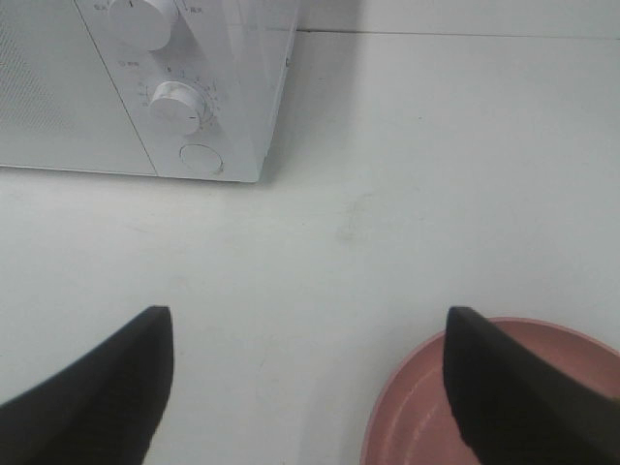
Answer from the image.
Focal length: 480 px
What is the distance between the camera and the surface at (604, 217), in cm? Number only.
41.0
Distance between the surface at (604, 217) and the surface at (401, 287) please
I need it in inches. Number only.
7.4
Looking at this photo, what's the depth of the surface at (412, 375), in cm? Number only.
31.9
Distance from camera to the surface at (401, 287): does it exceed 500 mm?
nope
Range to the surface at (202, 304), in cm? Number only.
37.6
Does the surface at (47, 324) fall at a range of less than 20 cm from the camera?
nope
